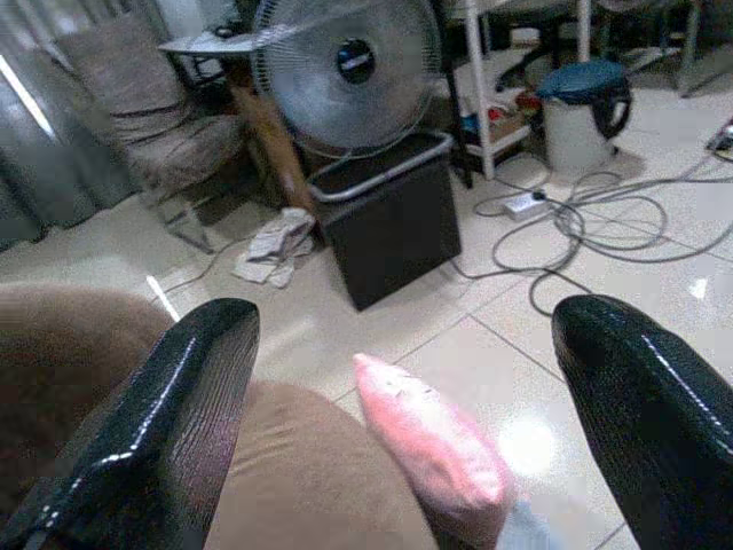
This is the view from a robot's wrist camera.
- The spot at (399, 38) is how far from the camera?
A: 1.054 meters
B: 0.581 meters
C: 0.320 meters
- A: 1.054 meters
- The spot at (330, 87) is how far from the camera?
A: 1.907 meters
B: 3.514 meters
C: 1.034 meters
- C: 1.034 meters
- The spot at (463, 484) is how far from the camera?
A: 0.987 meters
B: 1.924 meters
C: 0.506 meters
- C: 0.506 meters
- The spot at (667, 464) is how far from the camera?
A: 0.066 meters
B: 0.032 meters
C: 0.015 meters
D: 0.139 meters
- A: 0.066 meters
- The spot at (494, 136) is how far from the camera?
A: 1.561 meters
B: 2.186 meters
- A: 1.561 meters
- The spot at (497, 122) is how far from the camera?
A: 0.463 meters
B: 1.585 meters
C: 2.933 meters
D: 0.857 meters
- B: 1.585 meters
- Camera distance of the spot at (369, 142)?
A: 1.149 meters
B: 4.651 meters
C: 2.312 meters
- A: 1.149 meters
